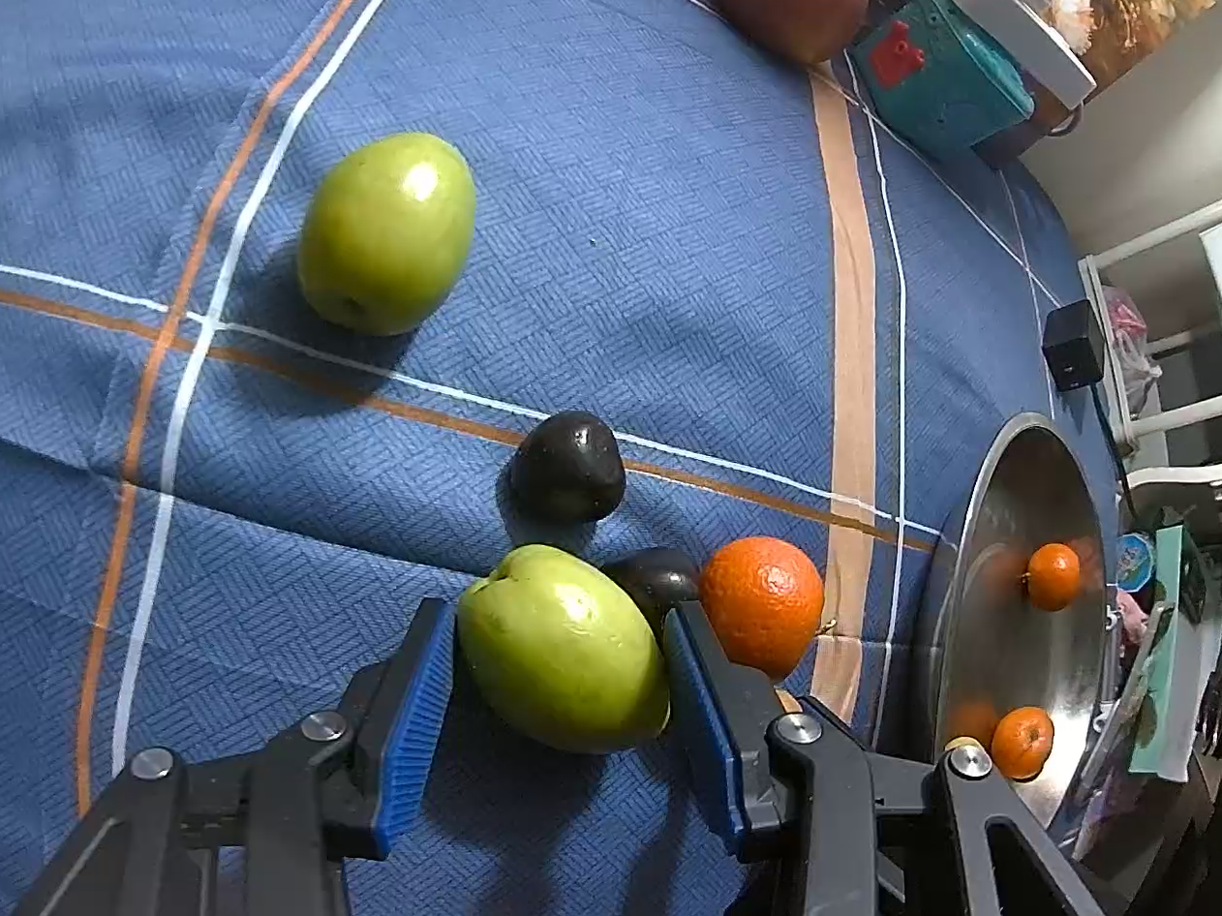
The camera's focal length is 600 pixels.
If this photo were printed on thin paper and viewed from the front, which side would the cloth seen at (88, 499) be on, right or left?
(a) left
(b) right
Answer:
a
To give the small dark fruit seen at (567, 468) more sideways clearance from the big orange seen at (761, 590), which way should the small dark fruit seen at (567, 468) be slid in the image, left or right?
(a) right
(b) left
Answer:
b
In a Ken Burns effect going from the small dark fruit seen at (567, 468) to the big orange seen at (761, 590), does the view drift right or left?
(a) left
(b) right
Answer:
b
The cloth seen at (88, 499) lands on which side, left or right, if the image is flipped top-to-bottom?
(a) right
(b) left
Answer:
b
